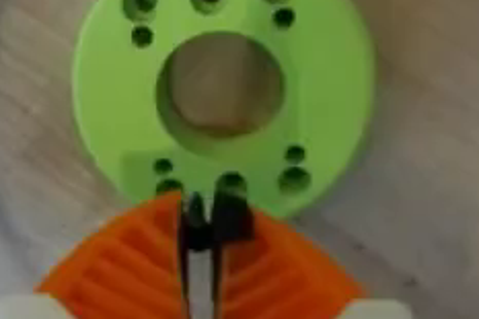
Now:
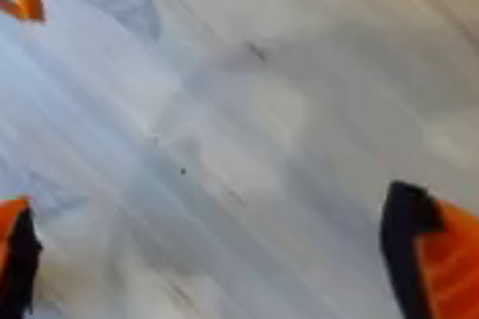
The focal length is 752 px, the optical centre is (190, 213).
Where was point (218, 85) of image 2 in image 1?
out of view
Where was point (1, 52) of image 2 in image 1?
out of view
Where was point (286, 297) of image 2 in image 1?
out of view
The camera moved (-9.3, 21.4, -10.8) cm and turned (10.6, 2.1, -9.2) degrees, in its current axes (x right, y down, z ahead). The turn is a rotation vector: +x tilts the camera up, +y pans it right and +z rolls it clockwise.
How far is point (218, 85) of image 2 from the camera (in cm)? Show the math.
In image 1: out of view, so can't triangulate
Estimated depth ≈ 39.4 cm
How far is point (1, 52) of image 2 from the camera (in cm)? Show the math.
In image 1: out of view, so can't triangulate
Estimated depth ≈ 40.3 cm
